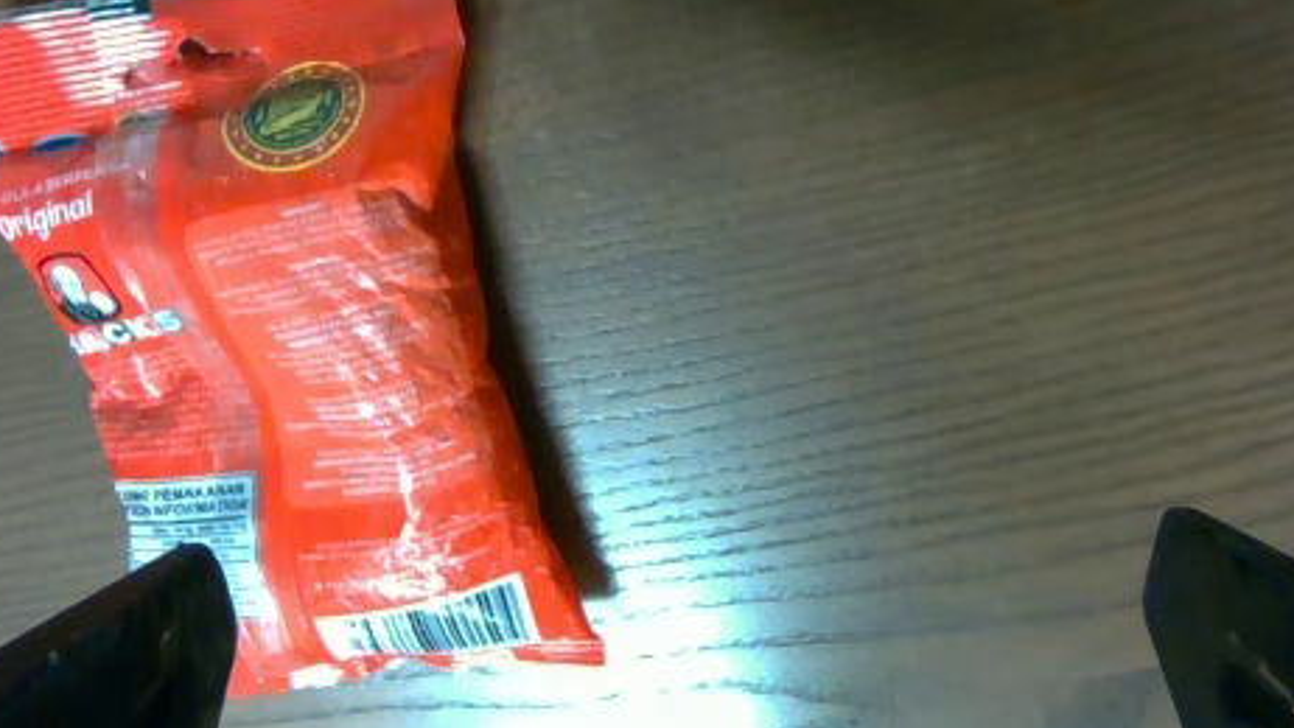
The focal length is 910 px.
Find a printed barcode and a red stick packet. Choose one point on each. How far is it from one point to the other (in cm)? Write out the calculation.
Printed barcode: at (471, 620), depth ~ 19.2 cm
Red stick packet: at (200, 130), depth ~ 18.2 cm
Gap across the image ~ 11.5 cm
Depth gap = 19.2 - 18.2 = 1.0 cm
Total distance = sqrt(gap across the image**2 + depth gap**2) = sqrt(11.5**2 + 1.0**2) = 11.5 cm
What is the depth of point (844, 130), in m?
0.20
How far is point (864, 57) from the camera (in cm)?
20.0
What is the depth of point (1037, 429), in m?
0.21
